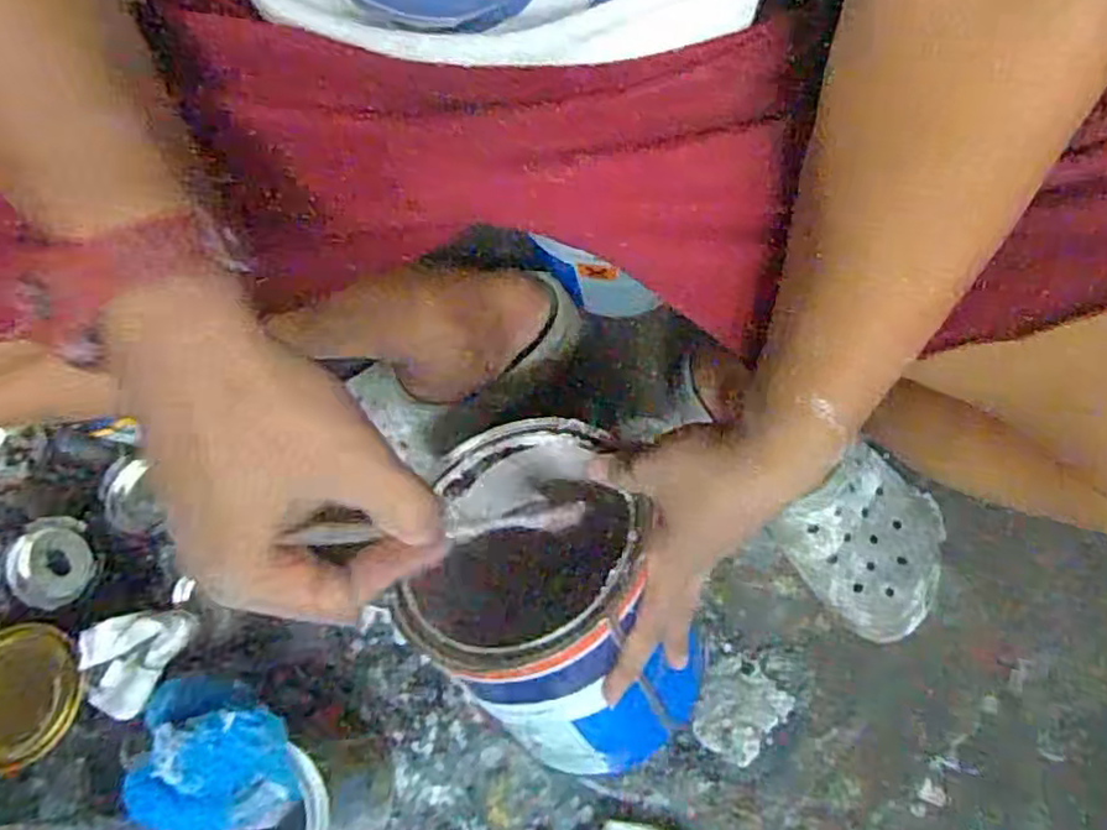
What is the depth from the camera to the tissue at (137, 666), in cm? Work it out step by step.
Edge pixels: (77, 639), (192, 639)
Real size across the line of sight: about 8.4 cm
Apparent size = 192 - 77 = 115 px
Focal length: about 780 px
Depth = focal length * real size / apparent size = 780 * 8.4 / 115 = 57.0 cm
